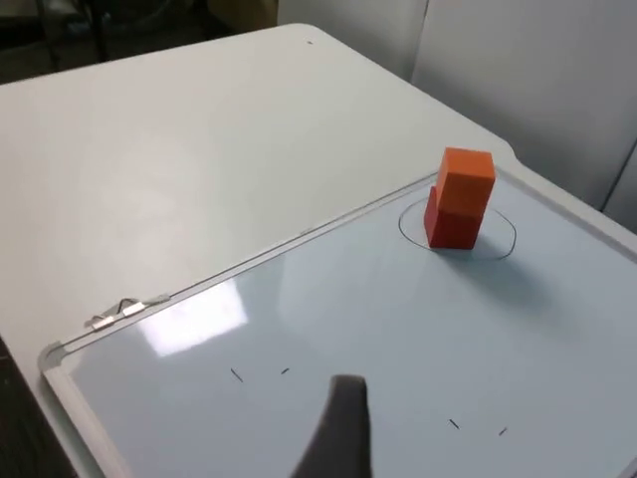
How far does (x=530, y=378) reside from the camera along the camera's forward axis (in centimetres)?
55.5

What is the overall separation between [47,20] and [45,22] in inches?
0.78

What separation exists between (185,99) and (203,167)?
17.1 cm

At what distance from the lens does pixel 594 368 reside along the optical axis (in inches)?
22.54

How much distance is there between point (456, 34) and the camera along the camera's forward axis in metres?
0.942

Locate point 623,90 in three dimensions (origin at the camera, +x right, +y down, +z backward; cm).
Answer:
(38.2, -20.8, -76.4)

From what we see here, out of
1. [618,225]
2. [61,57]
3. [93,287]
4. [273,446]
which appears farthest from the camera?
[61,57]

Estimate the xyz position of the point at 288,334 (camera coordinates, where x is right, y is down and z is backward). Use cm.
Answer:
(-2.7, 7.3, -56.4)

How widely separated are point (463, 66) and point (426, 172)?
256mm

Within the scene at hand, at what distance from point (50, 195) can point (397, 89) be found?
1.805 feet

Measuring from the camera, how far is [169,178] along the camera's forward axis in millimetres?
730

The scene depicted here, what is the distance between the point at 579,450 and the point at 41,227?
0.559 meters

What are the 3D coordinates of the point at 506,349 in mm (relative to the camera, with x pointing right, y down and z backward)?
(179, 88, -578)

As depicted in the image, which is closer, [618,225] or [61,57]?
[618,225]

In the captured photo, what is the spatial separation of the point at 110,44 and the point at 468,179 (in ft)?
8.268

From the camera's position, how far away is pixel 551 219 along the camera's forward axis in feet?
2.426

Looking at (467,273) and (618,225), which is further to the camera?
(618,225)

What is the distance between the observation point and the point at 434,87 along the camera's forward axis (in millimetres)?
1020

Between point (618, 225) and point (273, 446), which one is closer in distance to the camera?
point (273, 446)

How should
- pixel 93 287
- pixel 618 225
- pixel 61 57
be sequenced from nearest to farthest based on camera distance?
pixel 93 287 < pixel 618 225 < pixel 61 57

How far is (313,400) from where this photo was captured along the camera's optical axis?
513mm

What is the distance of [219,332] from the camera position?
1.833 feet

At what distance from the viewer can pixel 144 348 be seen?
537 millimetres
